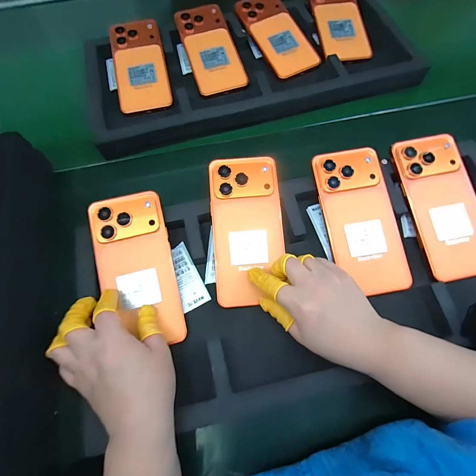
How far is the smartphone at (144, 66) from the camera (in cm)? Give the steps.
Edges: (132, 21), (147, 111)
Actual size parallel to the image plane ≈ 13.8 cm
Size in pixels = √((147 − 132)² + (111 − 21)²) = 91 px
Focal length ≈ 280 px
Depth = focal length × actual size / size in pixels = 280 × 13.8 / 91 = 42.5 cm
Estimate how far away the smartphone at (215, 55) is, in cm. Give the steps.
Edges: (197, 7), (227, 91)
Actual size parallel to the image plane ≈ 13.9 cm
Size in pixels = √((227 − 197)² + (91 − 7)²) = 89 px
Depth = focal length × actual size / size in pixels = 280 × 13.9 / 89 = 43.7 cm
